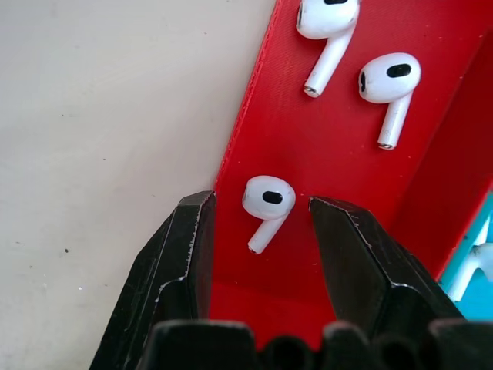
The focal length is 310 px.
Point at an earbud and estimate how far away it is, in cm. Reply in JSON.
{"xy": [269, 198], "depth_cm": 9.9}
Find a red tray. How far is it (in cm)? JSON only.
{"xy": [425, 188], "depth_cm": 10.4}
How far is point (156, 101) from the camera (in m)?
0.103
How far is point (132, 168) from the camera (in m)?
0.109
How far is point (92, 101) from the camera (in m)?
0.102
